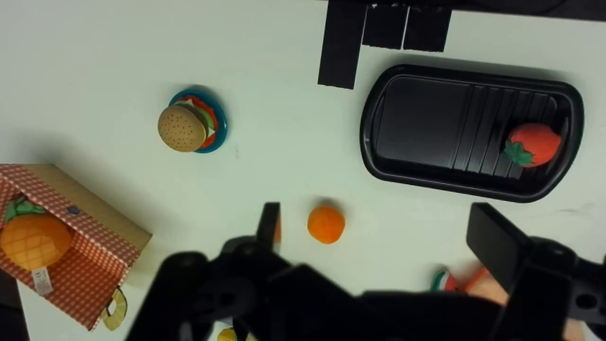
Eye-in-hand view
Q1. Dragging a cursor across the photo from the left edge to the right edge, which would it pass first, the red strawberry @ (535, 144) or the small orange fruit @ (326, 224)?
A1. the small orange fruit

Q2. If a list named the red strawberry @ (535, 144) as the bulky one and the black ribbed tray @ (421, 123) as the compact one, would the list contain an error?
A2. yes

Q3. If some code reports x(the small orange fruit @ (326, 224)) < x(the red strawberry @ (535, 144)) for this photo, which way across the image, left or right, does its x-axis run?
A3. right

Q4. Would a photo of the red strawberry @ (535, 144) taken from the same distance as one of the black ribbed tray @ (421, 123) show it larger?
A4. no

Q5. In a top-to-bottom list of what's in the photo, would the red strawberry @ (535, 144) be placed after the small orange fruit @ (326, 224)?
A5. no

Q6. If I pad the canvas so the black ribbed tray @ (421, 123) ends up centred, which side needs no padding, right or left?
A6. left

